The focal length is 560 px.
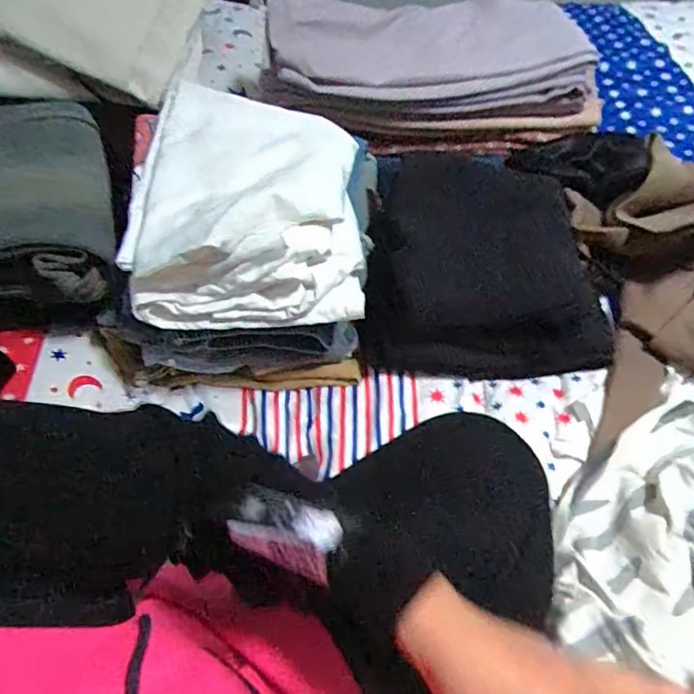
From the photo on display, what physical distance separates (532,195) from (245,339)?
39.9cm

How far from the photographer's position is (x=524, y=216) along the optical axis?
0.686 m

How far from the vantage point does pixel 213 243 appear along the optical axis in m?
0.504

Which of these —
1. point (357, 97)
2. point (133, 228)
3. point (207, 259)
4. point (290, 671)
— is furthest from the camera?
point (357, 97)

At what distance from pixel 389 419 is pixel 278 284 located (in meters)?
0.210

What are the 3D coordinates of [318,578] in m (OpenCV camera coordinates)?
(-0.015, 0.122, 0.297)

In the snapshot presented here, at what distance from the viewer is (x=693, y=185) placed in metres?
0.704

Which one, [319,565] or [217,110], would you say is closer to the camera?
[319,565]

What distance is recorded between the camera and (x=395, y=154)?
850 millimetres

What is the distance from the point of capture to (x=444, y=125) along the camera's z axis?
0.842 m

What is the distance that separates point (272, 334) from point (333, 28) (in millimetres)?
497

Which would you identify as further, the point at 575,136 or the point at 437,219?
the point at 575,136

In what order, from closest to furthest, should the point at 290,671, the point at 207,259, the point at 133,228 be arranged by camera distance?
the point at 290,671
the point at 207,259
the point at 133,228

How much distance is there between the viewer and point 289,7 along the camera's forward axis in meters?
0.760

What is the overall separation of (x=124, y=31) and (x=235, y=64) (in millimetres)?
255

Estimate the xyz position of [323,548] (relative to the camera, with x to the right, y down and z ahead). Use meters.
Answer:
(-0.012, 0.103, 0.289)

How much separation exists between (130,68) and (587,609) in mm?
875

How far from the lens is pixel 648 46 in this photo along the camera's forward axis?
1.091 metres

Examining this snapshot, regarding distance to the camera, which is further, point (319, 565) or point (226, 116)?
point (226, 116)

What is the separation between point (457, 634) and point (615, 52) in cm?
115.0

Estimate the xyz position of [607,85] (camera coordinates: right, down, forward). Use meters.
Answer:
(0.467, -0.470, 1.012)

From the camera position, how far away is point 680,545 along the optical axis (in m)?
0.477

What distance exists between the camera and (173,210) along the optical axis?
572 millimetres
